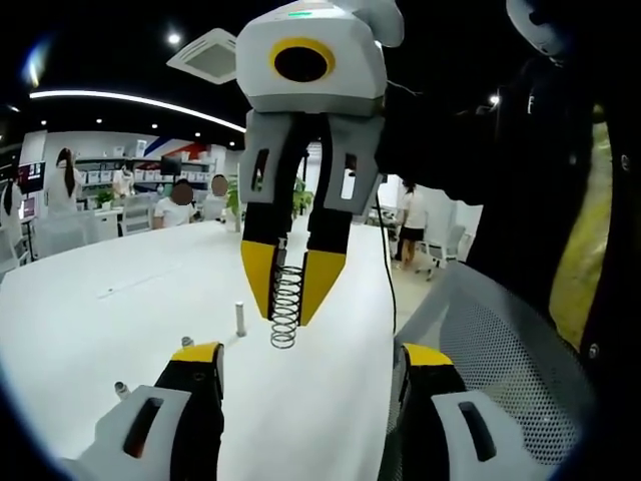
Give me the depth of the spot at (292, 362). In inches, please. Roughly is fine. Approximately 10 inches.
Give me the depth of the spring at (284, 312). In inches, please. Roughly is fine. Approximately 5 inches.
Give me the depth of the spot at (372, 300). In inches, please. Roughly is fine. Approximately 19 inches.
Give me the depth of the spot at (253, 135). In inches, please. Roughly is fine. Approximately 4 inches.
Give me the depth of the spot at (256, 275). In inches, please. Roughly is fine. Approximately 5 inches.
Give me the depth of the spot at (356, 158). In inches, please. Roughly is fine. Approximately 4 inches.
